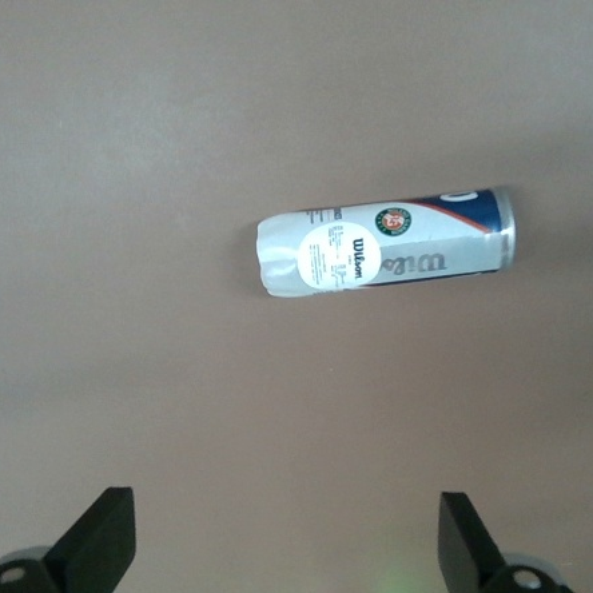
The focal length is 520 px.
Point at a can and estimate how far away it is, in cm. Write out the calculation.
Location: (448, 234)
Opposite edges: (257, 258), (514, 226)
Span in pixels = sqrt((514 - 257)^2 + (258 - 226)^2) = 259 px
True span: about 21.7 cm
Distance from the camera = focal length * true span / span in pixels = 520 * 21.7 / 259 = 43.6 cm
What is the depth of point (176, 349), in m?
0.55
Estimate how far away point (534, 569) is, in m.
0.11
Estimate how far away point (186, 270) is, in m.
0.52
